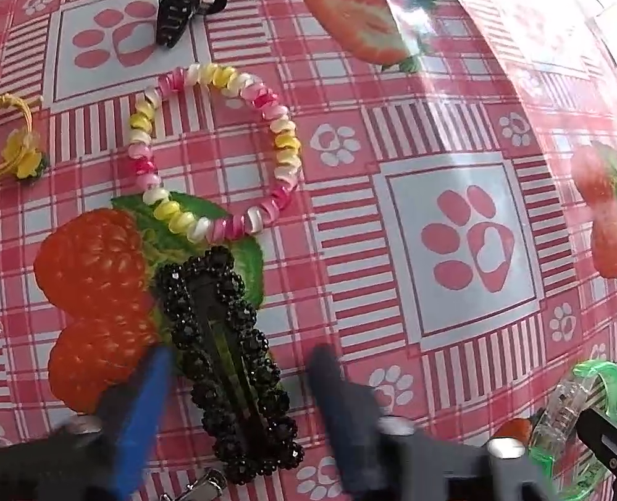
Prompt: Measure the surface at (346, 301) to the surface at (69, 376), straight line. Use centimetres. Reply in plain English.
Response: The 3D distance between the surface at (346, 301) and the surface at (69, 376) comes to 10.3 centimetres.

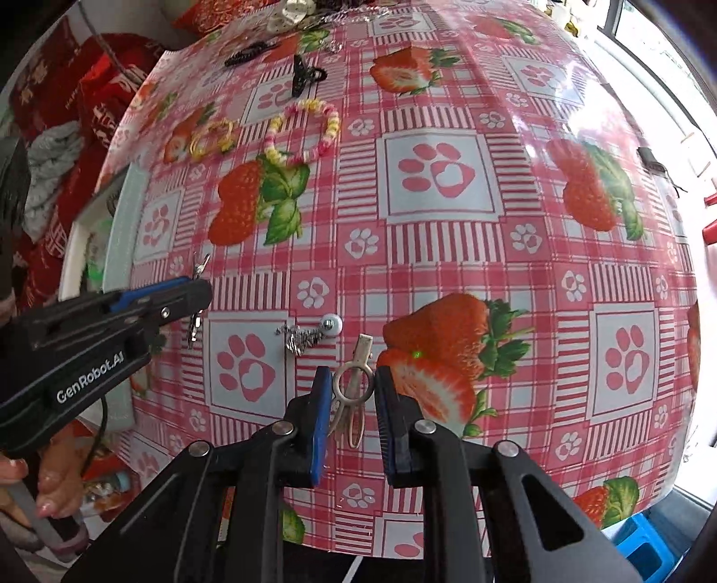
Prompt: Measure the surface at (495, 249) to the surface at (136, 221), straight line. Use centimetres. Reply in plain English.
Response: The 3D distance between the surface at (495, 249) and the surface at (136, 221) comes to 33.1 centimetres.

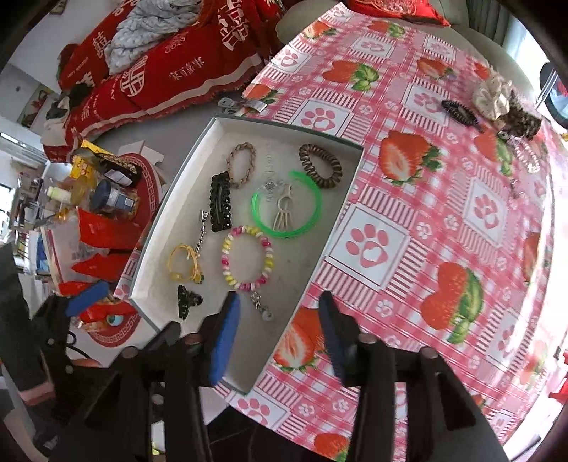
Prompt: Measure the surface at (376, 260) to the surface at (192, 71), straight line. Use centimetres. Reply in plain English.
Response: The 3D distance between the surface at (376, 260) and the surface at (192, 71) comes to 112.4 centimetres.

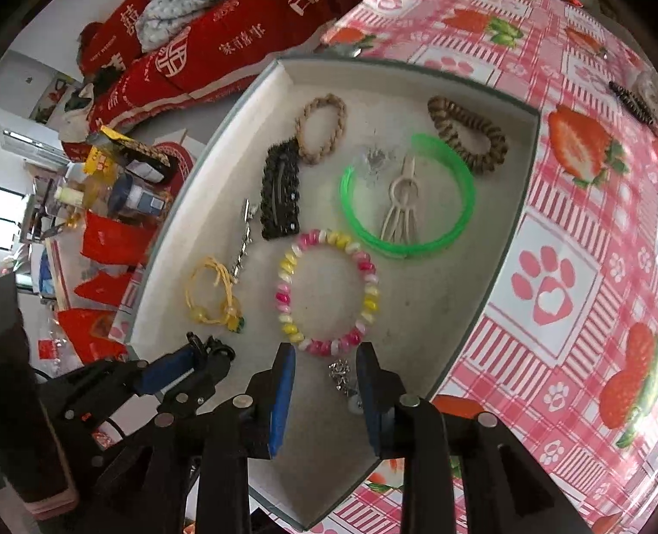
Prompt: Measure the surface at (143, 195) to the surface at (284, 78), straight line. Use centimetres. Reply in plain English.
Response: The 3D distance between the surface at (143, 195) and the surface at (284, 78) comes to 45.2 centimetres.

